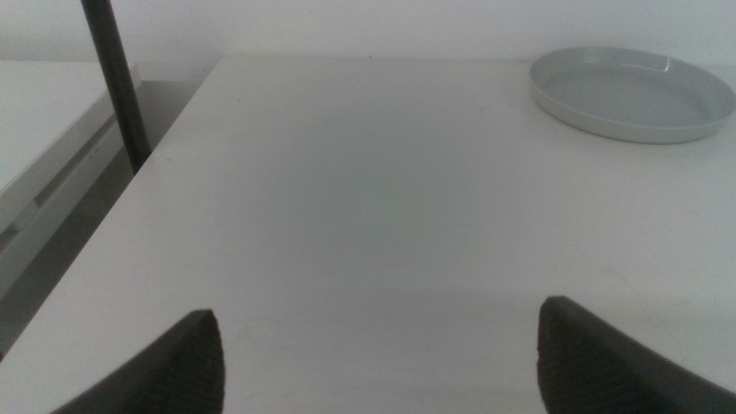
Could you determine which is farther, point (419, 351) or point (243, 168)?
point (243, 168)

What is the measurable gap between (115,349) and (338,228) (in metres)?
0.15

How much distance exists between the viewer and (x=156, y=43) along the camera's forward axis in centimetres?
61.2

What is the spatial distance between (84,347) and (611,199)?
350 mm

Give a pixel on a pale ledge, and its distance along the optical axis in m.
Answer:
(46,138), 0.450 m

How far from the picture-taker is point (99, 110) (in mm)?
514

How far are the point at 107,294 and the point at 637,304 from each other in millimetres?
304

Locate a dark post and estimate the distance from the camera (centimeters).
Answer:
(116, 81), 39.1 centimeters

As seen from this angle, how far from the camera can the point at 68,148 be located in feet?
1.52

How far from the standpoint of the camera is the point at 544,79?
0.55m

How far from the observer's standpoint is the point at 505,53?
59.6 centimetres

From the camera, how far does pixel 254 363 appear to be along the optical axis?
26.4 centimetres

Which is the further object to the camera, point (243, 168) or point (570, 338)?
point (243, 168)

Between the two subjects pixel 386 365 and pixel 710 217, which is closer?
pixel 386 365

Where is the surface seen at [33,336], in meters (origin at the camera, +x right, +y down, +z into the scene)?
(-0.181, 0.068, 0.278)

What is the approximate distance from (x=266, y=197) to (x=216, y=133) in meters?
0.11

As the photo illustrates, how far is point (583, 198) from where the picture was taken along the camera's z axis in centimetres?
38.2

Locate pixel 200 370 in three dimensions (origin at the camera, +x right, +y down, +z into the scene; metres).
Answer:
(-0.034, 0.032, 0.103)

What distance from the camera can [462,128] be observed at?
0.47 meters
